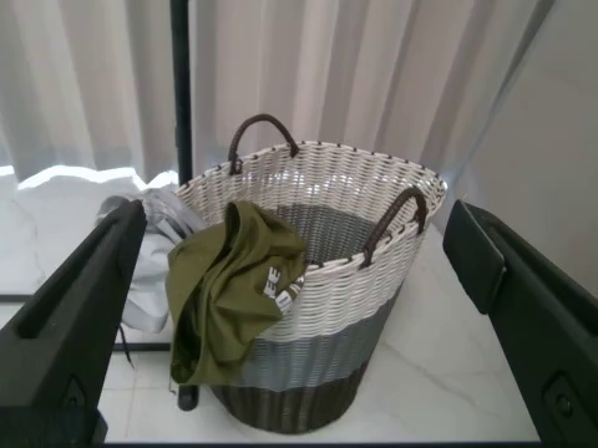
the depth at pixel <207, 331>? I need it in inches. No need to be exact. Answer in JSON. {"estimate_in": 17}
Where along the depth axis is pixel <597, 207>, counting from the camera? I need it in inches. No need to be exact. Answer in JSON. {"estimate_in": 37}
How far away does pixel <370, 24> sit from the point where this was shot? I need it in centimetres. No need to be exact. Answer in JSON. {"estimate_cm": 127}
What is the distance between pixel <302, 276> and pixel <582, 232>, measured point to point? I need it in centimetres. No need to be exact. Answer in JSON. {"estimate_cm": 81}
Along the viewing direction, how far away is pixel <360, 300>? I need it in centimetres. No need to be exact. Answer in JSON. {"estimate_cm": 56}
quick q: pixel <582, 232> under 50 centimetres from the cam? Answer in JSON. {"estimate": false}
